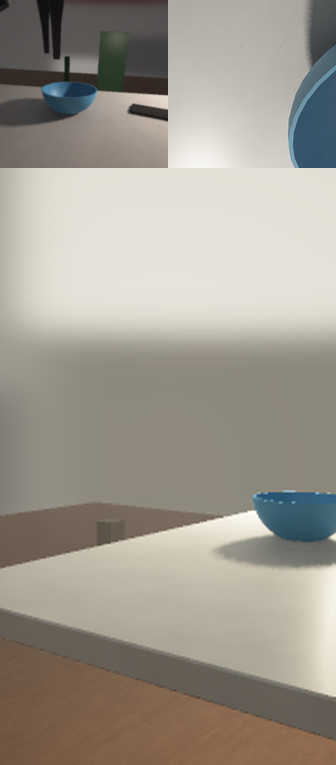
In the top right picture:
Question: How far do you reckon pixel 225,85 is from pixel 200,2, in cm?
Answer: roughly 7.5 cm

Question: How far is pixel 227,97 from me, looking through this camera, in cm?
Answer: roughly 29.1 cm

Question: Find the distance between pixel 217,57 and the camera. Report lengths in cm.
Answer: roughly 26.8 cm

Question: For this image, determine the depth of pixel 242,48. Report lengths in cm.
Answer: roughly 26.6 cm

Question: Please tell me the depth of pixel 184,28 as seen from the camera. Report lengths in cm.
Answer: roughly 25.1 cm

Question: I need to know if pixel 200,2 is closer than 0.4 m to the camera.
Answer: yes

